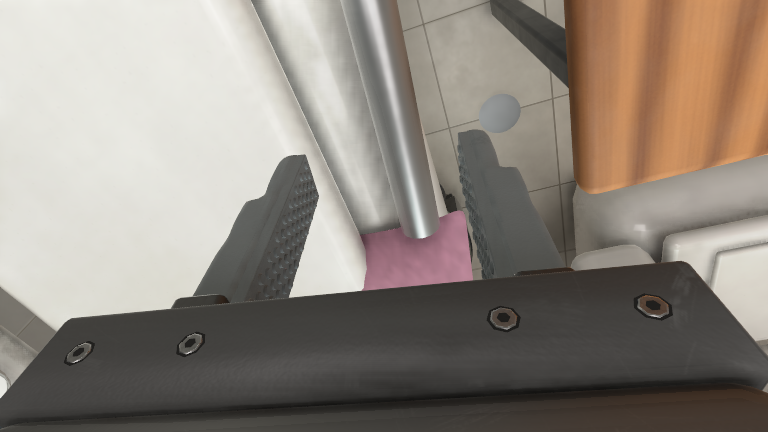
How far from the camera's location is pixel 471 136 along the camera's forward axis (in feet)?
0.445

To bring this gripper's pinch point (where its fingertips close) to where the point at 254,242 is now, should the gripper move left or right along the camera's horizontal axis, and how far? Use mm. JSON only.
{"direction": "left", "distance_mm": 35}

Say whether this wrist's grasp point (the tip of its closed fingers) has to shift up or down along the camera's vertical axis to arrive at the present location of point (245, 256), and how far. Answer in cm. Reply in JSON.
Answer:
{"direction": "down", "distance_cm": 3.0}

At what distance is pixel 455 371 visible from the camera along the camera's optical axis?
0.175 ft

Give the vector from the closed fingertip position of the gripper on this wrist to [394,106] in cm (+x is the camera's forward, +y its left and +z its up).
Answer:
(9.7, -0.6, 5.0)

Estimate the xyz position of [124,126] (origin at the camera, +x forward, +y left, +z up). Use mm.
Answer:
(259, 170, 59)

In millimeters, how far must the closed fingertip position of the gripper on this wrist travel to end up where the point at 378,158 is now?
168

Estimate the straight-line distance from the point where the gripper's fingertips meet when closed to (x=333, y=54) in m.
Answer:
0.153

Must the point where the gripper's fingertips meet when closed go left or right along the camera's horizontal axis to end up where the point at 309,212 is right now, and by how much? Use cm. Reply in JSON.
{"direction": "left", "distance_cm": 2.8}

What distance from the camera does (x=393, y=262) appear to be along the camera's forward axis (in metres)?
0.338

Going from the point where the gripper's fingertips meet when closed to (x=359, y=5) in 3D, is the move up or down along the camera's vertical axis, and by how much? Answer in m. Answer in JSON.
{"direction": "up", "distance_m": 0.096}

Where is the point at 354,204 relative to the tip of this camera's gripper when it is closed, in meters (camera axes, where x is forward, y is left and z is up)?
(0.182, 0.025, -0.009)

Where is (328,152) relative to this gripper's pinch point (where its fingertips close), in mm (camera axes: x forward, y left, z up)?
(154, 43, 30)

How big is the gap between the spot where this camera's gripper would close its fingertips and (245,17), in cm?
14.5

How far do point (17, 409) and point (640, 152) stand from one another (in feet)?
1.354

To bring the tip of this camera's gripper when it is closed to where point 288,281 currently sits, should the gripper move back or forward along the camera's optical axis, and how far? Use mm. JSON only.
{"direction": "back", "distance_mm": 34}

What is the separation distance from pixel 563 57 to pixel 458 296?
573mm

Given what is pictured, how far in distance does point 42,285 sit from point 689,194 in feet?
3.980

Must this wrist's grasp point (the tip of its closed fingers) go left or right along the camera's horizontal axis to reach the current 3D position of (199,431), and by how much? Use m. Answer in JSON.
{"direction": "left", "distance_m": 0.024}

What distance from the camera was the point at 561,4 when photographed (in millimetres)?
986
